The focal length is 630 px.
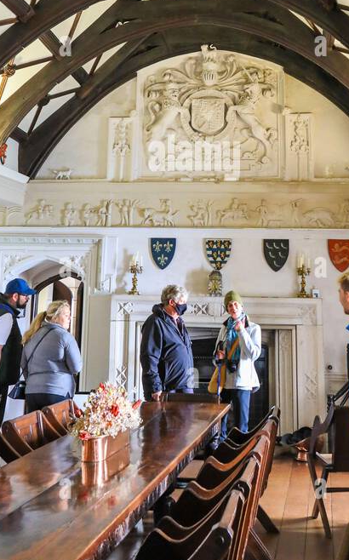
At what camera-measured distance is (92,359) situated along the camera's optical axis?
32.9 ft

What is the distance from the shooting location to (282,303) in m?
9.51

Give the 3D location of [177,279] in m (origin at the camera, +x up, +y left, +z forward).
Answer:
(0.03, -0.05, 9.86)

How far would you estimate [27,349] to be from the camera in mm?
5789

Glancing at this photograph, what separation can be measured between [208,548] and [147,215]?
8.05 metres

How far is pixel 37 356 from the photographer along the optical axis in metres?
5.72

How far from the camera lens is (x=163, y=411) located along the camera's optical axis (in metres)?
5.58

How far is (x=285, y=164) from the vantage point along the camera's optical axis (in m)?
9.89

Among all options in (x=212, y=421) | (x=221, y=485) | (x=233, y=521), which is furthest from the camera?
(x=212, y=421)

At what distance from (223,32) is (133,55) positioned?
1561 mm

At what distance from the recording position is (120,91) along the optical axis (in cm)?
1051

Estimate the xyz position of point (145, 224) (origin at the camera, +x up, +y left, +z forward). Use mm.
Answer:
(908, 462, 10058)

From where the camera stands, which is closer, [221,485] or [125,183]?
[221,485]

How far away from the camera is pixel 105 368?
32.8 ft

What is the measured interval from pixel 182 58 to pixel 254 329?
5.82 metres

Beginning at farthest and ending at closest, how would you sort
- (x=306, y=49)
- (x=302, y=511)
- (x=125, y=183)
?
1. (x=125, y=183)
2. (x=306, y=49)
3. (x=302, y=511)

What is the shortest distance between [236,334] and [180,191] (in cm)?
416

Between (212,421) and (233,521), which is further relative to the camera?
(212,421)

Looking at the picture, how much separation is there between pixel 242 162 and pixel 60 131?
10.0 ft

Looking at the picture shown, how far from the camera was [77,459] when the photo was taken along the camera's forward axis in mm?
3948

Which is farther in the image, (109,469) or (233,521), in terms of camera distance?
(109,469)

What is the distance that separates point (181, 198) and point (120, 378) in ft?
9.51

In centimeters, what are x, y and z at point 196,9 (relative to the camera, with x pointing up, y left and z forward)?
(413, -33, 923)
